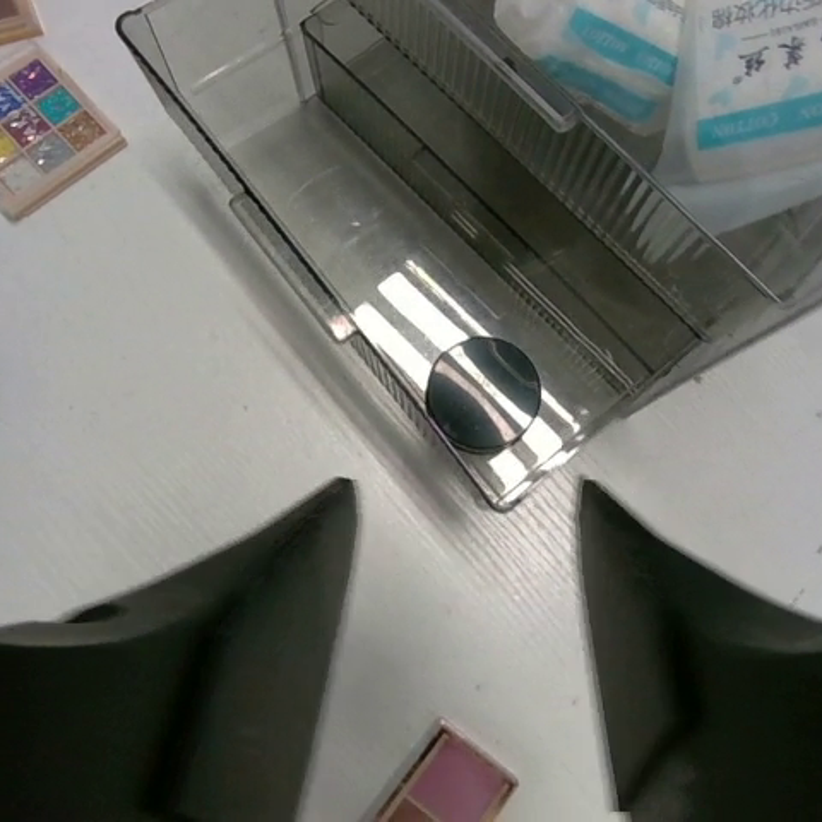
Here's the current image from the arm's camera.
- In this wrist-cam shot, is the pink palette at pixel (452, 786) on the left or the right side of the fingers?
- left
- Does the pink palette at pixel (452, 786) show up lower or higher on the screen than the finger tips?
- lower
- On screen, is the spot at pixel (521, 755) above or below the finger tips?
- below
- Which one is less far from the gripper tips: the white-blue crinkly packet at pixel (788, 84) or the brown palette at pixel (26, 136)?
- the white-blue crinkly packet
